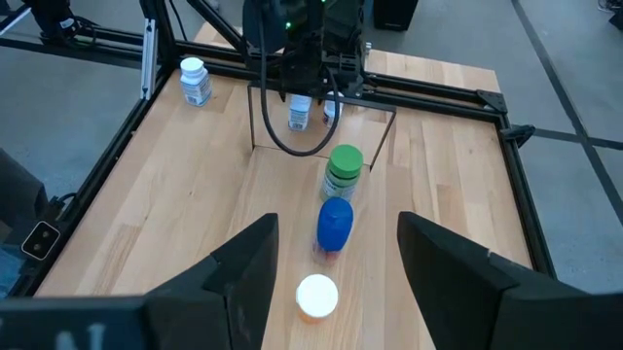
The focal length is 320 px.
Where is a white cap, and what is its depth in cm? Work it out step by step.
Location: (316, 291)
Opposite edges: (302, 281), (332, 311)
Size in pixels = √((332 - 302)² + (311 - 281)²) = 42 px
Actual size ≈ 4.5 cm
Distance = focal length · actual size / size in pixels = 320 · 4.5 / 42 = 34.3 cm
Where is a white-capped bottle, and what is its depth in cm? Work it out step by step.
Location: (196, 77)
Opposite edges: (190, 57), (200, 105)
Size in pixels = √((200 - 190)² + (105 - 57)²) = 49 px
Actual size ≈ 9.0 cm
Distance = focal length · actual size / size in pixels = 320 · 9.0 / 49 = 58.8 cm
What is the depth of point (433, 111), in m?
0.684
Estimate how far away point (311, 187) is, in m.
0.504
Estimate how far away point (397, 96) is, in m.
0.686
